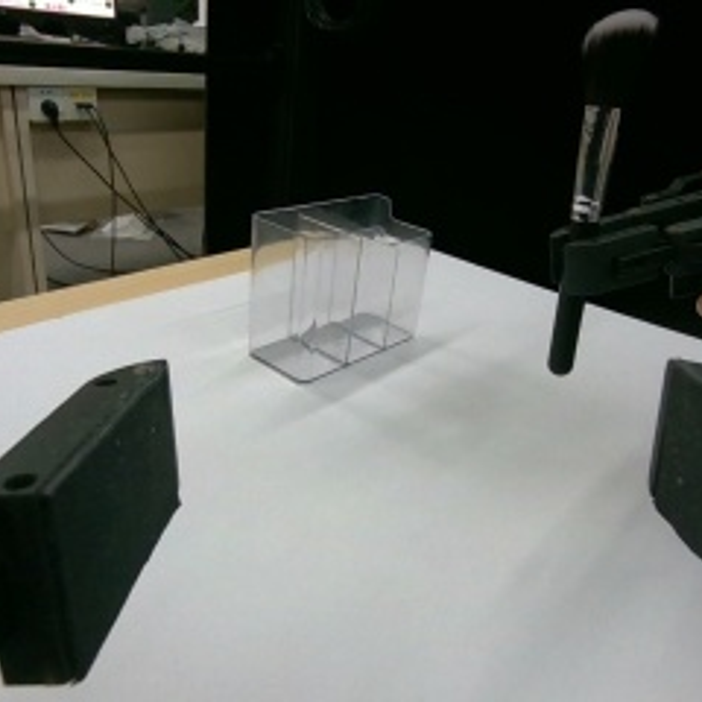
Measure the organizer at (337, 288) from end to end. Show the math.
Physical size ≈ 12.4 cm
Opposite edges: (339, 200), (339, 370)
Apparent size = 370 − 200 = 170 px
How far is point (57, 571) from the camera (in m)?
0.062
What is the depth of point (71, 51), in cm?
142.1
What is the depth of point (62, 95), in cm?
153.2
